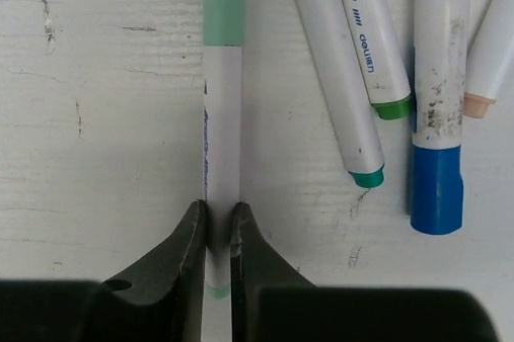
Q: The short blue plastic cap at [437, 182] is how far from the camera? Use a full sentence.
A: Seen from the camera, the short blue plastic cap at [437, 182] lies at a depth of 0.131 m.
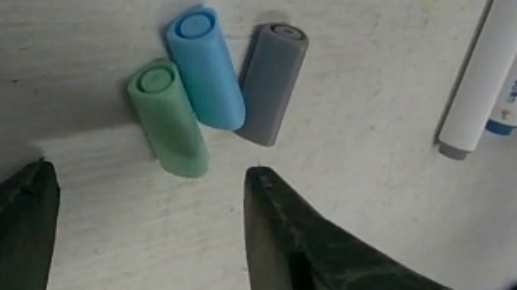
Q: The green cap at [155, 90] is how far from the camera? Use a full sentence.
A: Seen from the camera, the green cap at [155, 90] lies at a depth of 0.146 m.
